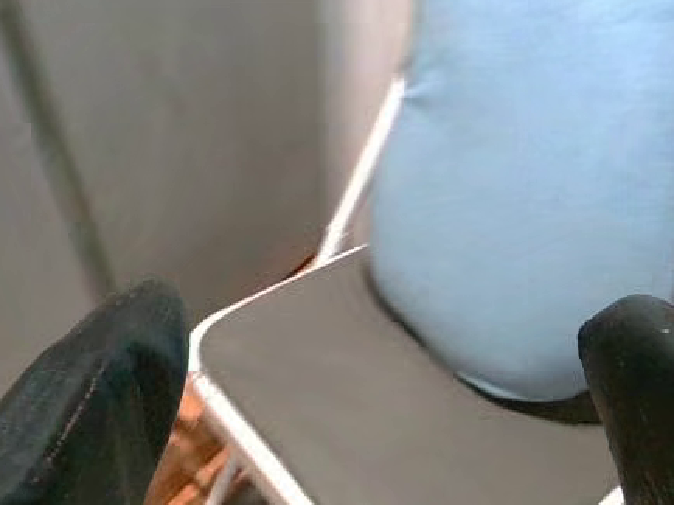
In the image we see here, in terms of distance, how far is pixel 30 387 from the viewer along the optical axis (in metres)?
0.067

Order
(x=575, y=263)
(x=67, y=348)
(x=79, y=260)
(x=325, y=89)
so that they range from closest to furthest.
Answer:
(x=67, y=348) < (x=575, y=263) < (x=79, y=260) < (x=325, y=89)

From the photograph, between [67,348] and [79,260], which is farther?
[79,260]

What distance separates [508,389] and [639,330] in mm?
455

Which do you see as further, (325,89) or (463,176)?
(325,89)

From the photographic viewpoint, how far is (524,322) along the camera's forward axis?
19.44 inches

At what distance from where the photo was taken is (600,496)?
48.6 centimetres

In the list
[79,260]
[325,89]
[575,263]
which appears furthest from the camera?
[325,89]

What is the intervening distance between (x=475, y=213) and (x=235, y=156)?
15.44 inches

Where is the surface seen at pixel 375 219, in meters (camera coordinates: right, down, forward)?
(0.036, -0.031, 0.607)

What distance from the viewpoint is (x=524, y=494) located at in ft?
1.595

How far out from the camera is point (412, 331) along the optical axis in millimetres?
621

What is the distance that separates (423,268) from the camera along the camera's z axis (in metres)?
0.561

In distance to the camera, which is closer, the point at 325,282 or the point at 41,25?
the point at 41,25

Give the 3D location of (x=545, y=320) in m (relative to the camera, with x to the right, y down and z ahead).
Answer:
(0.160, 0.053, 0.483)

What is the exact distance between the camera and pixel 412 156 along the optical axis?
0.571 meters

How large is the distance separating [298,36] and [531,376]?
553 millimetres

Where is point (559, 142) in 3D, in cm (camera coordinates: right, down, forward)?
(16.3, -8.0, 46.8)

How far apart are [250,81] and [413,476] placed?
52.3 cm

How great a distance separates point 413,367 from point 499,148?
214mm

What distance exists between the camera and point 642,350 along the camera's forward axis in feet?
0.279

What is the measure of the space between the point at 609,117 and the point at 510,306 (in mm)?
157

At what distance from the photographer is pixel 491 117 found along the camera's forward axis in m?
0.507
